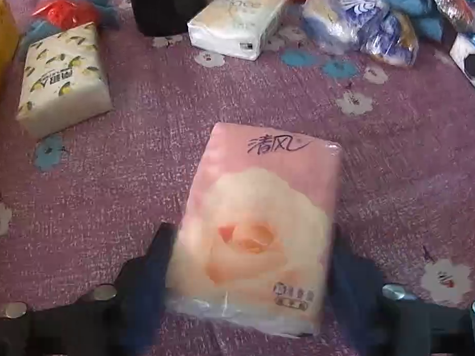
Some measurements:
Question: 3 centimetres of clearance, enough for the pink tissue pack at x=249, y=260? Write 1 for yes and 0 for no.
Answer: 0

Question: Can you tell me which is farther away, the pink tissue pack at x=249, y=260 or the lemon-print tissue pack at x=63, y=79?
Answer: the lemon-print tissue pack

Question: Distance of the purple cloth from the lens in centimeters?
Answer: 13.3 centimetres

